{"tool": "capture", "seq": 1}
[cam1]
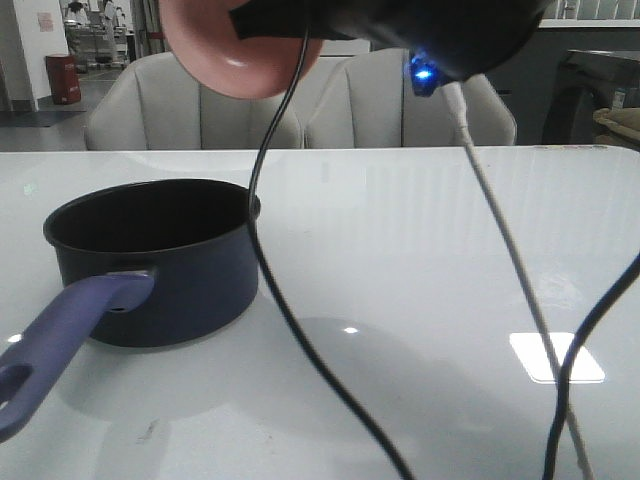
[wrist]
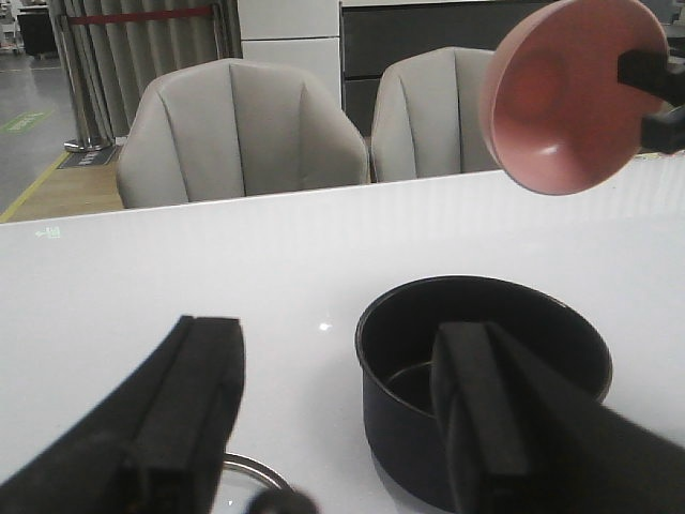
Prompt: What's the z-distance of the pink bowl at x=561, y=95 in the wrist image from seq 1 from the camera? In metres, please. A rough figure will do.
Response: about 0.40 meters

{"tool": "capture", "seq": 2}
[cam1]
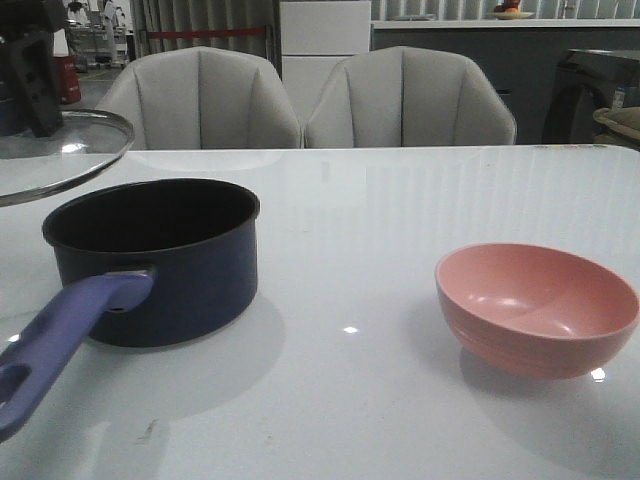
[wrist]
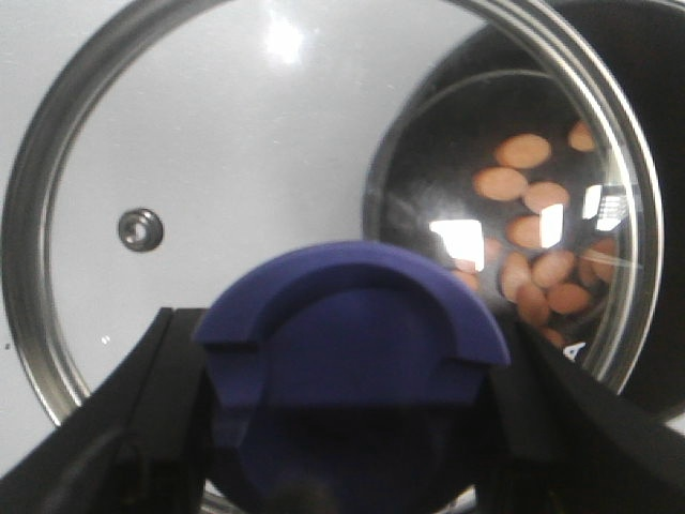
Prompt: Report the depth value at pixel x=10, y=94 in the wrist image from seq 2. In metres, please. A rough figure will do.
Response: about 0.25 meters

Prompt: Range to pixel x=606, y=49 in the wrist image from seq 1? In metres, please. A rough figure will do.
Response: about 0.38 meters

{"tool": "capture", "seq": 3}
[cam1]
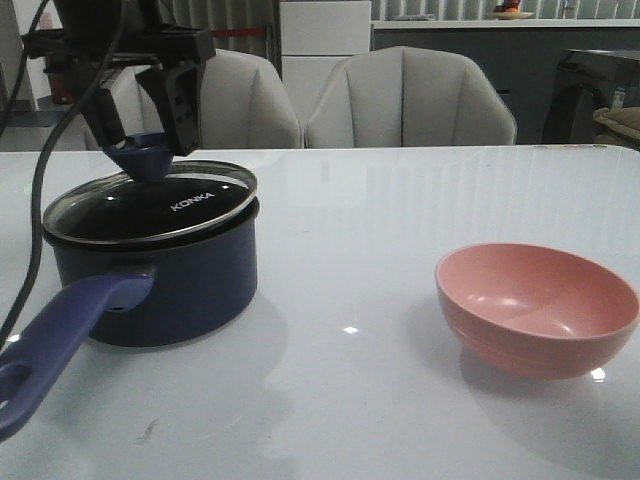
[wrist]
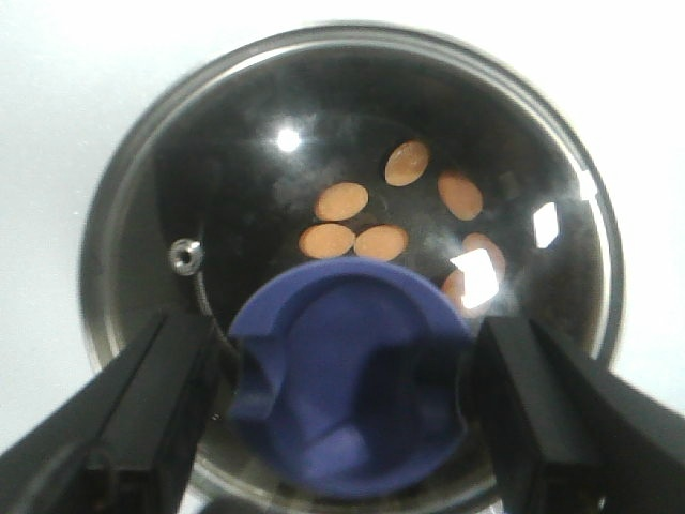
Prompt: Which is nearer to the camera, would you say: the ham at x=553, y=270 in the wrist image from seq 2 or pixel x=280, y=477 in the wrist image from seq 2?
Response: pixel x=280, y=477 in the wrist image from seq 2

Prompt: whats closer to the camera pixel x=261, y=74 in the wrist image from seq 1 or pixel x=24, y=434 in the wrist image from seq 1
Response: pixel x=24, y=434 in the wrist image from seq 1

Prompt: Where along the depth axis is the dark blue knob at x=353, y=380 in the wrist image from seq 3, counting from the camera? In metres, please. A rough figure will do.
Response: about 0.11 meters

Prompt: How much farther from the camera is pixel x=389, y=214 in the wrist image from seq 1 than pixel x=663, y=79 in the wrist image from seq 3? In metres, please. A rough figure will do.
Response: 0.53 meters

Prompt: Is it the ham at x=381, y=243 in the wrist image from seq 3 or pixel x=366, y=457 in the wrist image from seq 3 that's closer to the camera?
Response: pixel x=366, y=457 in the wrist image from seq 3

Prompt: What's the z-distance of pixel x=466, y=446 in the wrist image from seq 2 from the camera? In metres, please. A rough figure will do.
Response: about 0.10 meters

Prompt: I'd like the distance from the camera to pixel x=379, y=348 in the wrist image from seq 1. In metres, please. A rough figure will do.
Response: about 0.42 meters

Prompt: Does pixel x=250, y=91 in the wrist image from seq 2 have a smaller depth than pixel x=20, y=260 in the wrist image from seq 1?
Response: yep

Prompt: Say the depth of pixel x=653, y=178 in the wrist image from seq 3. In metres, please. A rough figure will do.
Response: about 0.25 meters

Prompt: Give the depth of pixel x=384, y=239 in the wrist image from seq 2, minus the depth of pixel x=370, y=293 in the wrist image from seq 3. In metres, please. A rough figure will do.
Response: 0.17 meters

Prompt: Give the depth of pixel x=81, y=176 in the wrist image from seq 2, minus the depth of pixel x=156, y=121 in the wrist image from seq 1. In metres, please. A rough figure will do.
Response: -0.72 meters

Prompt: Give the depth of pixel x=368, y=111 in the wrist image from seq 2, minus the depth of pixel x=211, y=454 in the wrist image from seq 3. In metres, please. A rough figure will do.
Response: 0.09 meters

